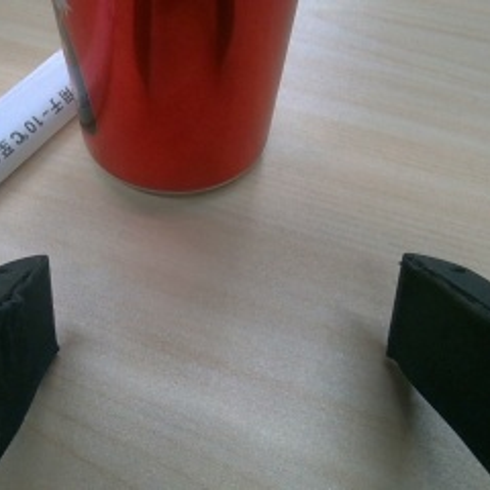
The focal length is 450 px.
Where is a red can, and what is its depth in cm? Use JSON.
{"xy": [176, 60], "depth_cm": 9.1}
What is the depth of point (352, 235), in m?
0.124
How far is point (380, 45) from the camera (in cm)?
17.2
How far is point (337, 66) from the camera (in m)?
0.165
